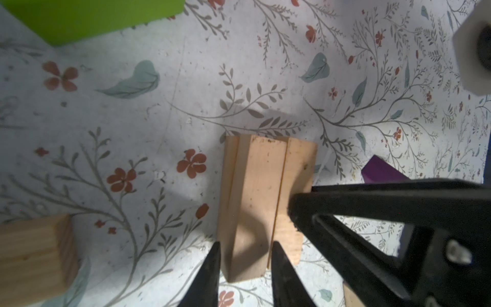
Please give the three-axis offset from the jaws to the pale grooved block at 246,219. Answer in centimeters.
0.1 to the right, then 1.7 up, then 0.6 forward
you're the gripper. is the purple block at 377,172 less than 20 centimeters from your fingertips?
Yep
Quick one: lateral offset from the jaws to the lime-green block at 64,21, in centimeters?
6.7 to the left
